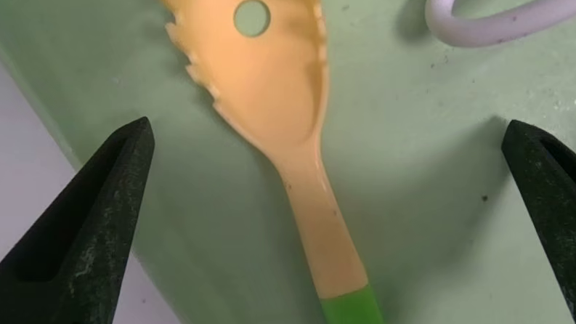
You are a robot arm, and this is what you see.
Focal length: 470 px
<question>The pasta spoon @ column 269, row 102 is how far from the camera in millimeters? Format: JSON</question>
<answer>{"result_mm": 124}</answer>
<question>How far is the pasta spoon @ column 269, row 102 located from pixel column 542, row 88 in millimeters? Format: JSON</question>
<answer>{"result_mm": 72}</answer>
<question>What's the distance to pixel column 6, row 49 from the camera position in millimeters? Format: JSON</question>
<answer>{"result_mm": 126}</answer>
<question>Has pixel column 481, row 181 got more than 54 millimetres of space between it and the camera? Format: JSON</question>
<answer>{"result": true}</answer>
<question>Quick sanity check: pixel column 49, row 200 more than 94 millimetres out from the camera? Format: JSON</question>
<answer>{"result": true}</answer>
<question>Tell me how far it is between pixel column 6, row 49 and pixel column 49, row 200. (Unit: millimeters) Format: JSON</question>
<answer>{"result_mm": 44}</answer>
<question>Q: distance between pixel column 481, row 181 and pixel column 369, row 61 in millimeters? Format: JSON</question>
<answer>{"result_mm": 46}</answer>
<question>Distance from pixel column 226, row 41 to pixel column 503, row 278 in millimeters? Format: JSON</question>
<answer>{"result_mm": 103}</answer>
